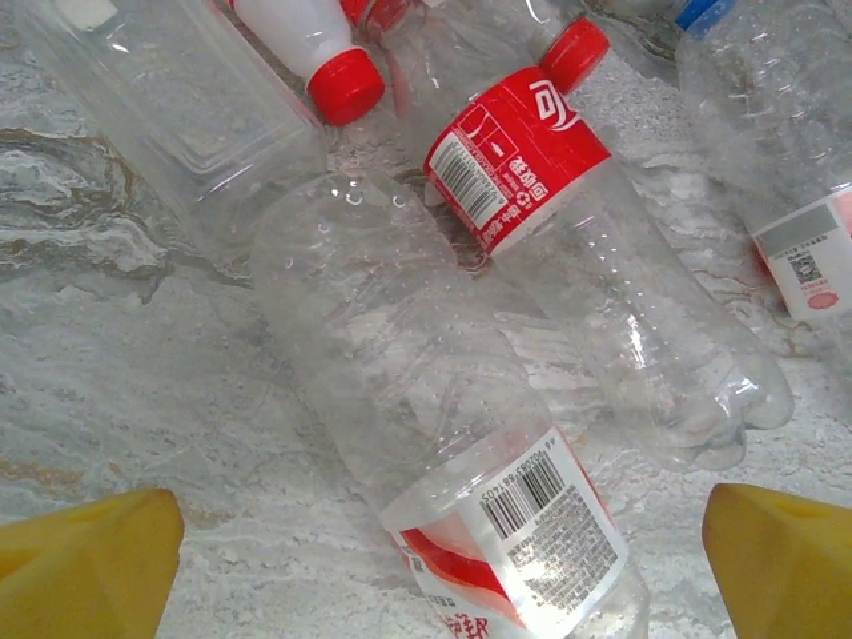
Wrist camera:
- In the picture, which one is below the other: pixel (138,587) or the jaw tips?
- Pixel (138,587) appears below the jaw tips in the picture.
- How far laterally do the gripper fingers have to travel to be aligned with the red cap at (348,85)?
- Around 39 mm left.
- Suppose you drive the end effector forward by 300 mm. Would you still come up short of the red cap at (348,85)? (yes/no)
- No
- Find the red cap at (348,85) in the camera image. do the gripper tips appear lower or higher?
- The gripper tips are lower in the camera image.
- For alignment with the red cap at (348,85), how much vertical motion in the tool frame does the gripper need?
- Go 66 mm up.
